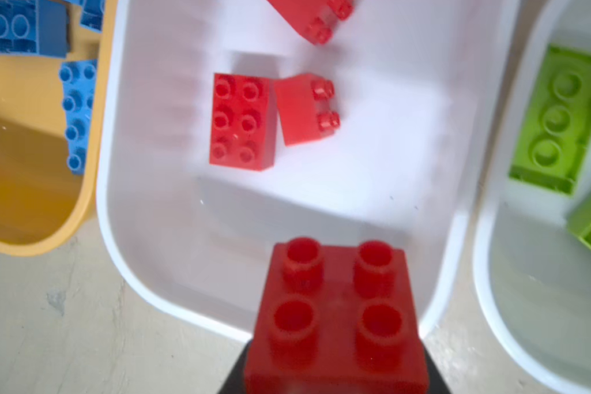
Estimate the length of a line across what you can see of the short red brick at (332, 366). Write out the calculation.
Real size ~ 3.2 cm
Edges: (246, 363), (427, 371)
Size in the image = sqrt((427 - 246)**2 + (371 - 363)**2) = 181 px
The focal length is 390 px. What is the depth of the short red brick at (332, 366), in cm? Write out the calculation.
Distance = focal length * real size / size in the image = 390 * 3.2 / 181 = 6.9 cm
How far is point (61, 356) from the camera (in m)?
0.28
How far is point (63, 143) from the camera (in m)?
0.26
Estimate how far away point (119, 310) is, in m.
0.26
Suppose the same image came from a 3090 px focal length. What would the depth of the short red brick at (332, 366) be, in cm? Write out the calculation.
Distance = focal length * real size / size in the image = 3090 * 3.2 / 181 = 54.6 cm
